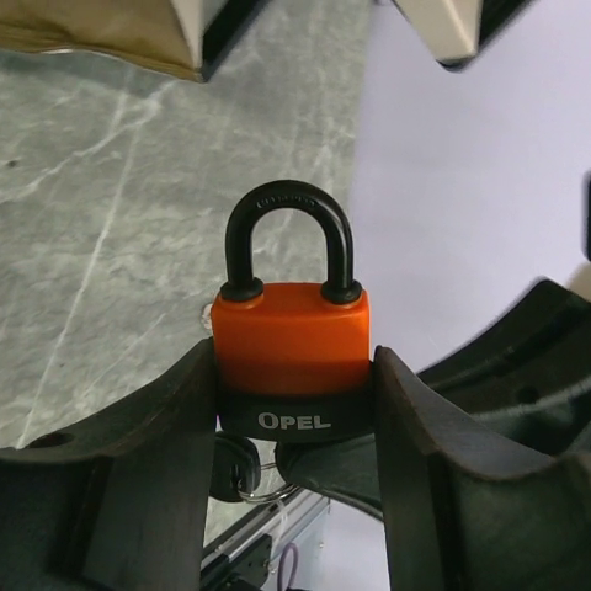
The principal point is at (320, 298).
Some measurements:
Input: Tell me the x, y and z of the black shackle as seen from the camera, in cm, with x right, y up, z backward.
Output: (-1.1, 2.4, -11.2)
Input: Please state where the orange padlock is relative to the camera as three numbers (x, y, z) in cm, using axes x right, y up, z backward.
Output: (-0.7, -1.1, -12.1)
